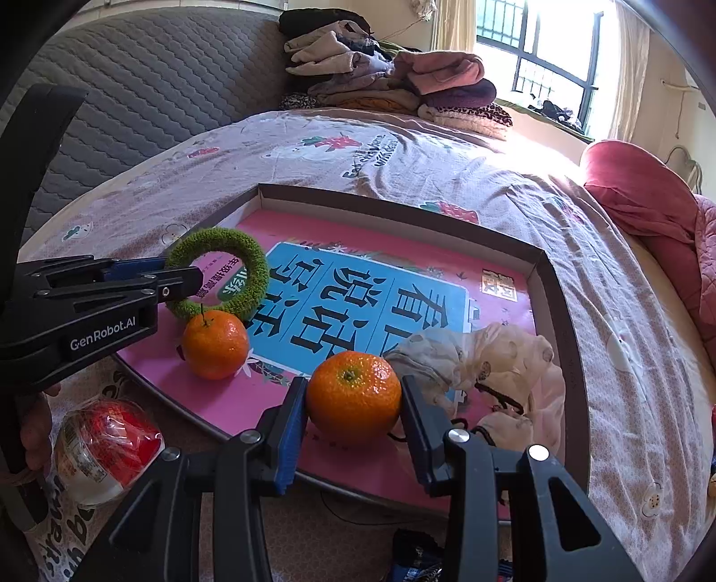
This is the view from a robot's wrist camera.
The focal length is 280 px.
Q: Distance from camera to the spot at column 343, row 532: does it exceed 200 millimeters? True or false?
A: False.
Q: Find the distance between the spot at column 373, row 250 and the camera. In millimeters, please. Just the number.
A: 232
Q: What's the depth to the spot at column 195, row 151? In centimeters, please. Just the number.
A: 43.6
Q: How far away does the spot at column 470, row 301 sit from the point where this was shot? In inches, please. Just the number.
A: 7.7
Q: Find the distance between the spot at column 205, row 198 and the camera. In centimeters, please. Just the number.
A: 29.0
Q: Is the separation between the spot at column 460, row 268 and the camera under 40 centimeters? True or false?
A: True.
